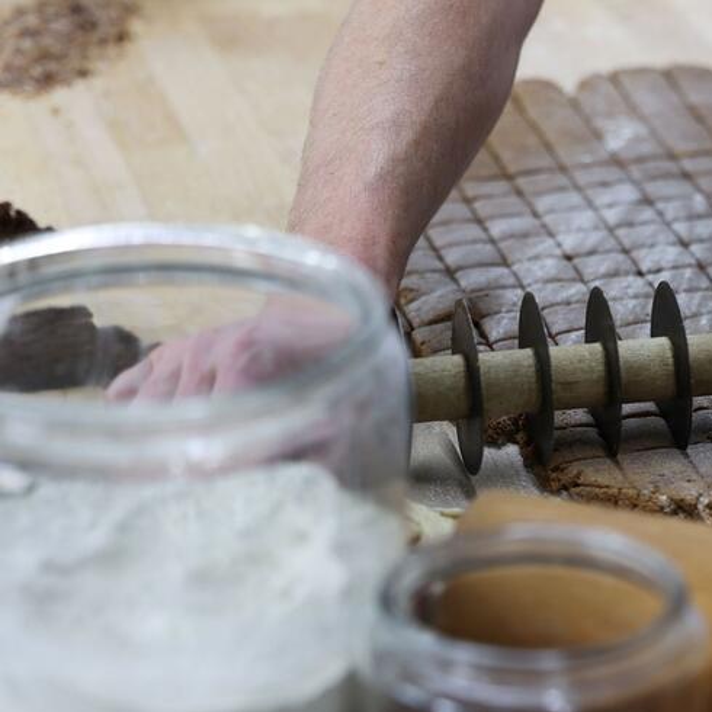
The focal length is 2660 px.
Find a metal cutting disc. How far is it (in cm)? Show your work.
Pixel: (472, 385)
Edges: (462, 300), (475, 472)
Size in pixels = √((475 − 462)² + (472 − 300)²) = 172 px
Real size ≈ 8.0 cm
Distance = focal length × real size ÷ size in pixels = 2660 × 8.0 ÷ 172 = 123.7 cm
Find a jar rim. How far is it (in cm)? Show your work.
Pixel: (535, 661)
Edges: (378, 615), (692, 609)
Size in pixels = √((692 − 378)² + (615 − 609)²) = 314 px
Real size ≈ 10.1 cm
Distance = focal length × real size ÷ size in pixels = 2660 × 10.1 ÷ 314 = 85.6 cm
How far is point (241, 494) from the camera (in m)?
0.892
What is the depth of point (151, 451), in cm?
84.8
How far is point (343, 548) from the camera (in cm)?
89.4
